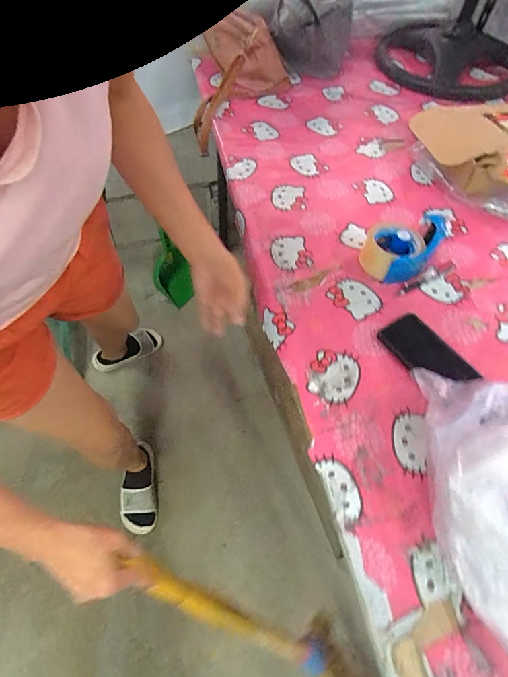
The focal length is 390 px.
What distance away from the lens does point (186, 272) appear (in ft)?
5.255

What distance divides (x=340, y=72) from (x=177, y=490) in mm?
1361

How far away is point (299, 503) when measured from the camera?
119.5 cm

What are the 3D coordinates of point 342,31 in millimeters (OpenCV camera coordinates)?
(233, -816, 1021)

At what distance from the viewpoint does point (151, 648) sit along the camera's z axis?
998 mm

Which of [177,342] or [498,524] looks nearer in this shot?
[498,524]

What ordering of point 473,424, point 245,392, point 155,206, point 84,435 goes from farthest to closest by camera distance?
point 245,392 → point 84,435 → point 155,206 → point 473,424

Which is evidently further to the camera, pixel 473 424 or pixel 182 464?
pixel 182 464

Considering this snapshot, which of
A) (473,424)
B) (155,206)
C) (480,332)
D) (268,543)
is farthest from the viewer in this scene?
(268,543)

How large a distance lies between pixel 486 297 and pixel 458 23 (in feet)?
3.144

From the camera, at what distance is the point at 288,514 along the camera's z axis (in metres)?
1.181

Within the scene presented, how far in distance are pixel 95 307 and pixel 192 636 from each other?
0.915m

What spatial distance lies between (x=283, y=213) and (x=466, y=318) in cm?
38.1

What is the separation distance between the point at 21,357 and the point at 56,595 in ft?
3.014

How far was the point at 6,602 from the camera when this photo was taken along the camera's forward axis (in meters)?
1.069

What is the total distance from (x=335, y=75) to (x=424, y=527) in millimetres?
1186

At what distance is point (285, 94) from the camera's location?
3.436ft

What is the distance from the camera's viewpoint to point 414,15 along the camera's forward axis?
4.337 feet

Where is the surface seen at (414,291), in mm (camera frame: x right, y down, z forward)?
(273, -80, 662)

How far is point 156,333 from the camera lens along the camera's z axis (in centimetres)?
150.7

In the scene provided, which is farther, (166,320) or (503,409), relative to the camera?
(166,320)

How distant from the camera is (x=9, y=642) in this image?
102.1 centimetres

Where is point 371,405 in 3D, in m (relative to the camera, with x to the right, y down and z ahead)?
(0.162, 0.092, 0.537)
